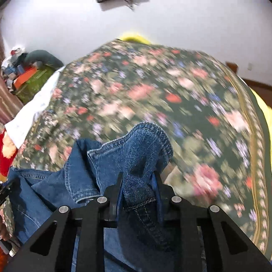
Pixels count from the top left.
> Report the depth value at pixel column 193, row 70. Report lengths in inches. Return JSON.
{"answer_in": 11.7}
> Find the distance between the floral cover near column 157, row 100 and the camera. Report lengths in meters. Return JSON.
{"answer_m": 0.240}
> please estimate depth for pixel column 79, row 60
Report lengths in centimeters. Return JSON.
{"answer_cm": 51.1}
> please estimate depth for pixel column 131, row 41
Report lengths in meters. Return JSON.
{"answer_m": 0.993}
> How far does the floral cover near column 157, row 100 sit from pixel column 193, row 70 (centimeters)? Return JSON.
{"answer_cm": 17.3}
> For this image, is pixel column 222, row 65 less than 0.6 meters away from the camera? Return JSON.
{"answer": true}
